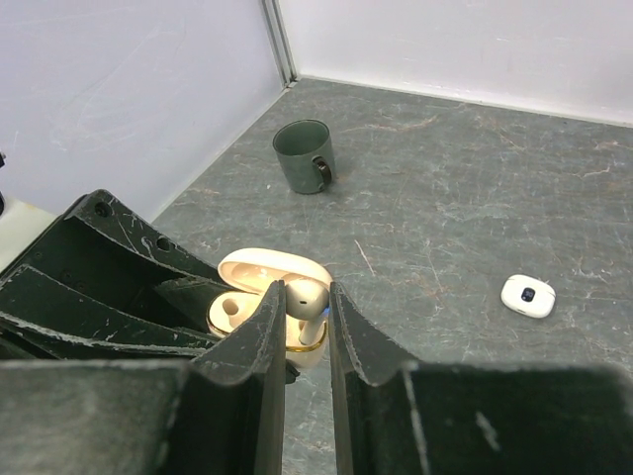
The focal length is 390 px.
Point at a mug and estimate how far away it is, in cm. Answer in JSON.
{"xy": [302, 143], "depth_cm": 63.2}
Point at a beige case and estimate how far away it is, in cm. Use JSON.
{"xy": [249, 269], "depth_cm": 17.2}
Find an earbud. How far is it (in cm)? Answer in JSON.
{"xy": [307, 296], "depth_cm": 15.5}
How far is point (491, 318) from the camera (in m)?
0.449
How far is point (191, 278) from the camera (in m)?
0.188
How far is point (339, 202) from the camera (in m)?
0.616
